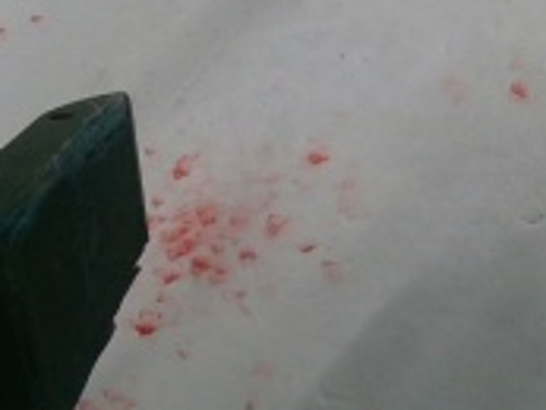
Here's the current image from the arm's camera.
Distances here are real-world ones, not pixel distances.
I want to know how far the point at (241, 238) is from the point at (282, 209). -> 0.4 in.
I'd like the distance from the camera to the point at (77, 152). -> 3.6 in.
Tell me how far into the scene the point at (241, 238) sits, measured from the camera. -> 5.8 in.
In terms of distance from the camera, by what margin does the point at (165, 64) exceed the point at (282, 209)? -> 1.1 in.
Which of these two is further from the camera: the point at (71, 364), the point at (20, 67)? -> The point at (20, 67).
Range to the point at (456, 111)? -> 5.7 in.
